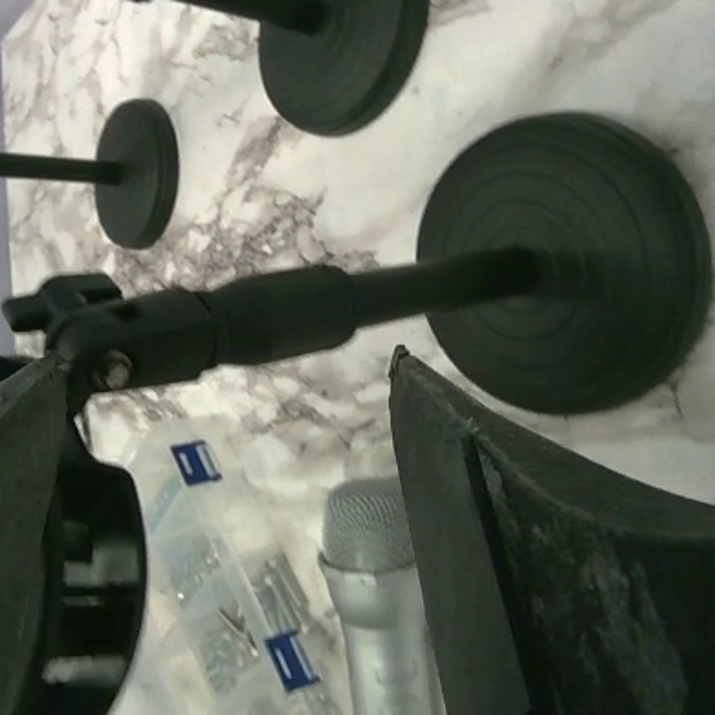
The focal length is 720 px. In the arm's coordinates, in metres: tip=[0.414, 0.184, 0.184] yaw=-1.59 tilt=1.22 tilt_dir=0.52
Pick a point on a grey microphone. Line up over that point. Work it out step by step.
Grey microphone: pixel (367, 560)
Spot straight below the gripper: (617, 352)
Offset right in the image: about -0.094 m
Offset up in the image: about -0.086 m
Image right, in the arm's axes = (cos(yaw), sin(yaw)) = (cos(-1.59), sin(-1.59)) = (-0.019, -1.000)
Image up, in the arm's axes = (-sin(yaw), cos(yaw)) = (1.000, -0.019)
Move = offset right * image right + offset up * image up = -0.094 * (-0.019, -1.000) + (-0.086) * (1.000, -0.019) = (-0.084, 0.096) m
New position = tip + move = (0.414, 0.184) + (-0.084, 0.096) = (0.330, 0.280) m
Distance to move = sqrt((-0.084)^2 + 0.096^2) = 0.128 m
Lined up already (within 0.02 m)? 0.128 >= 0.02, so no
